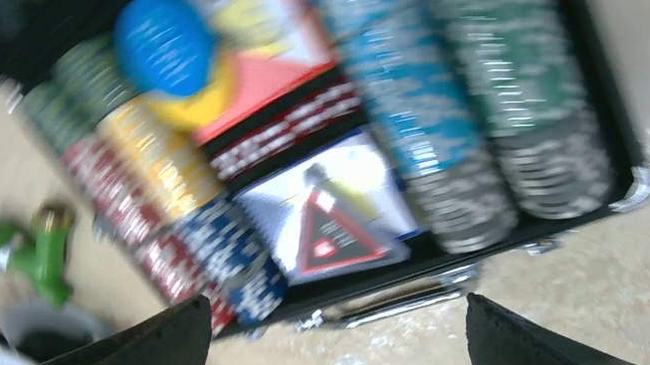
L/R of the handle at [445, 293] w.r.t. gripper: right
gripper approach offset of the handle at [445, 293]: 81 millimeters
